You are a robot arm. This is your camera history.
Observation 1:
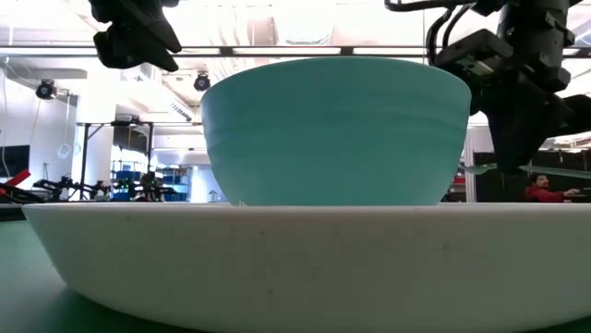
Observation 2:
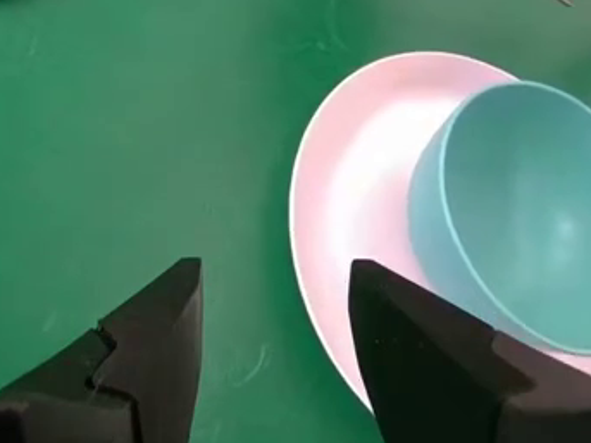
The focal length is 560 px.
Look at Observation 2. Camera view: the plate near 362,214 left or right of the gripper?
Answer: Right, no doubt.
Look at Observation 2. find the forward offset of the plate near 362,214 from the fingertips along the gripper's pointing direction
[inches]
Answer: About 9.1 in along the axis.
